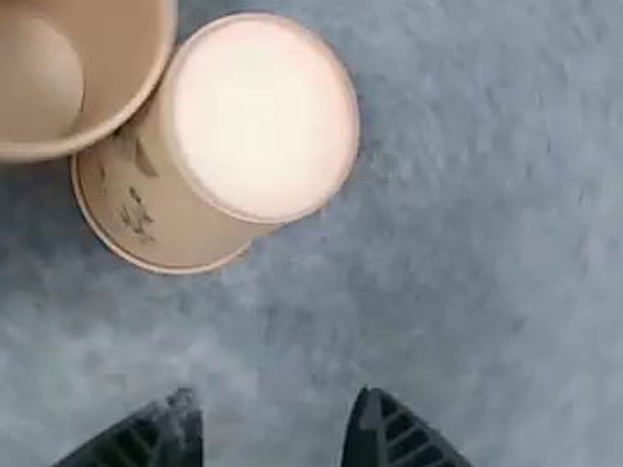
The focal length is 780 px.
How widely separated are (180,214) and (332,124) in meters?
0.05

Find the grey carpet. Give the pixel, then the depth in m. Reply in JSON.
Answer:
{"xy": [560, 221], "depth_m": 0.344}

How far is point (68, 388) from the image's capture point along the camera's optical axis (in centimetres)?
25.6

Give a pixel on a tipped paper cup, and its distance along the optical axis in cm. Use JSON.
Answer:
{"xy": [213, 155], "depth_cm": 20.9}

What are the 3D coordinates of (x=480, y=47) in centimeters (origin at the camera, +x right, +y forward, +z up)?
(7.0, 33.5, 7.7)

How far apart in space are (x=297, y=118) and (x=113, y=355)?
0.11 meters

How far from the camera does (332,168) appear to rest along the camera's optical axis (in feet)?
0.73

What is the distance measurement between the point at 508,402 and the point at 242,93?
0.18 metres

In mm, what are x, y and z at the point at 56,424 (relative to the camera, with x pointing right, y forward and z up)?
(-86, 253, -64)

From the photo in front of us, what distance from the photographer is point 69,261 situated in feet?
0.85

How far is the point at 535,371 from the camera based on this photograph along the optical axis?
333 mm

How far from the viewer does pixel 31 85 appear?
0.857ft

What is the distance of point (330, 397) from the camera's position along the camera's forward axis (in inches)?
11.55

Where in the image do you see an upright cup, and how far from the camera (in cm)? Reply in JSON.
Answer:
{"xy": [4, 7], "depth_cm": 25.8}

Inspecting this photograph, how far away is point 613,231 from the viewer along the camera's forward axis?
355 mm

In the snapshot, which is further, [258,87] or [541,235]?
[541,235]

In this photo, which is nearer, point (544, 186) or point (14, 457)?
point (14, 457)

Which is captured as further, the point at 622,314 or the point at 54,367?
the point at 622,314

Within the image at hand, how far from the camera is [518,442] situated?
326 mm

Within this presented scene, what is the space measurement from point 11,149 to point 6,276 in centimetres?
8.0
